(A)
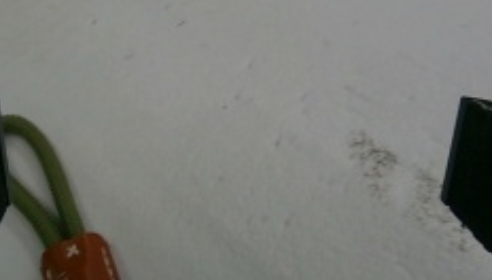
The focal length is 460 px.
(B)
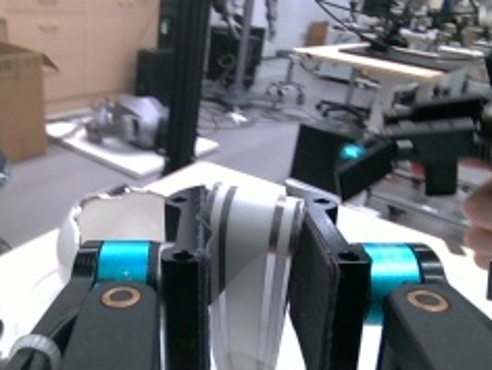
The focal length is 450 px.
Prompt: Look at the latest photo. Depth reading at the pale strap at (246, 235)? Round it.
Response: 0.10m

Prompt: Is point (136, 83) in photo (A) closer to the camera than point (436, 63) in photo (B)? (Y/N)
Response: Y

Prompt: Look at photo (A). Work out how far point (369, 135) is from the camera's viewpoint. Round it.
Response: 0.19m

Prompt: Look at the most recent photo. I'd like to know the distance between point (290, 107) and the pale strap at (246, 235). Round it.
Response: 4.05m

